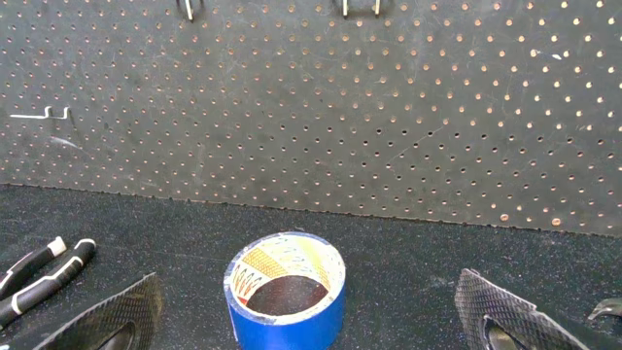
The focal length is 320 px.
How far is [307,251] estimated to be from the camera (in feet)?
0.883

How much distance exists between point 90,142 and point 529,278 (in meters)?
0.512

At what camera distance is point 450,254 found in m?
0.318

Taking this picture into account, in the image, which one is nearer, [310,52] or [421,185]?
[310,52]

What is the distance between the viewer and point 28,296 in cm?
27.9

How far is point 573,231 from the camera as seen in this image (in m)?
0.338

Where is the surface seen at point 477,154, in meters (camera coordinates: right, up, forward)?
(0.170, 0.024, 0.321)

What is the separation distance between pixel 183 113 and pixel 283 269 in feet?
0.701

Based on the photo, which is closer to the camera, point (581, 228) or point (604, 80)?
point (604, 80)

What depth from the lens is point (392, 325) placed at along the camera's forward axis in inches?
9.95

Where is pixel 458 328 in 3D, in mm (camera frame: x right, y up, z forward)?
(117, -118, 249)

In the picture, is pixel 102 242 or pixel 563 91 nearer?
pixel 563 91

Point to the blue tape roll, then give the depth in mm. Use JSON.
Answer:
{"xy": [285, 286], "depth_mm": 285}

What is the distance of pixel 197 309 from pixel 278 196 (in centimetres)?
15.8

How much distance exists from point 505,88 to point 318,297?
25.4 centimetres

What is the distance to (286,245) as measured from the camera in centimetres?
26.7

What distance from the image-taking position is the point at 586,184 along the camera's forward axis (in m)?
0.314

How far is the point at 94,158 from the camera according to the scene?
41.3 centimetres
